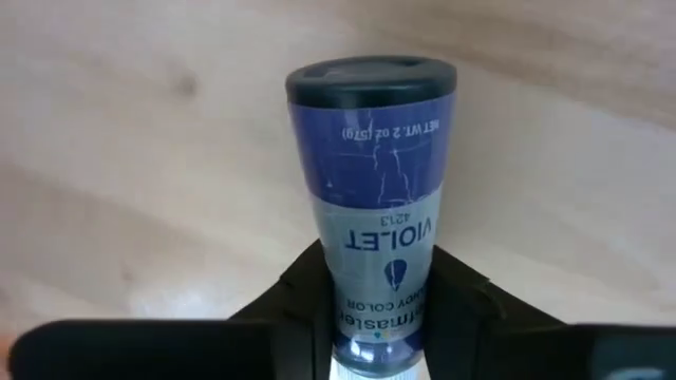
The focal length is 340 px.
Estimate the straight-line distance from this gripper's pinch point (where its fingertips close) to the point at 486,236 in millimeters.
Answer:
37

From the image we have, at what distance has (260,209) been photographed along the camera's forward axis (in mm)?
129

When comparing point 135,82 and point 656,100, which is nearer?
point 656,100

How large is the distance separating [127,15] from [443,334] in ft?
0.41

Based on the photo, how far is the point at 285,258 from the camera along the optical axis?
0.460 feet

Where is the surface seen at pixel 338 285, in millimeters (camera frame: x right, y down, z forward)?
(-1, 21, 79)

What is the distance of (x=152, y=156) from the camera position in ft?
0.42

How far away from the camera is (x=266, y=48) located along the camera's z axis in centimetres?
9.6

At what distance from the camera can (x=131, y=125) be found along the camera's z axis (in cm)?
12.4

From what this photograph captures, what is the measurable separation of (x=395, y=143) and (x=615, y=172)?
0.07m

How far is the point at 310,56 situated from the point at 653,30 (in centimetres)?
7.8

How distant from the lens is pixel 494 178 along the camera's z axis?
0.10 metres

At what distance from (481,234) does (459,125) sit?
38mm

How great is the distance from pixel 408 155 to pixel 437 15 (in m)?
0.04

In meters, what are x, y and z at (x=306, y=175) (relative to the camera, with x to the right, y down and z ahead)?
(-0.007, -0.004, 0.072)

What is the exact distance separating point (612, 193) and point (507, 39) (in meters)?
0.05

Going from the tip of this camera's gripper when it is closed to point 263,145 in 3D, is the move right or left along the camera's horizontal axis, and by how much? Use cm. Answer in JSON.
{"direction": "left", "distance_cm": 3.6}

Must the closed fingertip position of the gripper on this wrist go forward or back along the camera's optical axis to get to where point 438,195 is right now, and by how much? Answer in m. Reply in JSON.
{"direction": "back", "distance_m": 0.036}

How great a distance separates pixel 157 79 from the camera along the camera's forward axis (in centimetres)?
11.1

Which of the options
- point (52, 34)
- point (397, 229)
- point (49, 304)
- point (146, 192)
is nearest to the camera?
point (397, 229)

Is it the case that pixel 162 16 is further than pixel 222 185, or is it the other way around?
pixel 222 185

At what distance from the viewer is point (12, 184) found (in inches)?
6.42

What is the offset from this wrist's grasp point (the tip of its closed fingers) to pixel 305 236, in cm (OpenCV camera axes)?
(-2.4, -0.2, 2.1)

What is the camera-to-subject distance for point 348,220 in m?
0.07

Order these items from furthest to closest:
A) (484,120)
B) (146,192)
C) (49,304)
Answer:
(49,304) → (146,192) → (484,120)

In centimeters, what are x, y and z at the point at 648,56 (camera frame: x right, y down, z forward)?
(6.8, -3.0, 7.5)

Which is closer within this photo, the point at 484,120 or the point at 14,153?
the point at 484,120
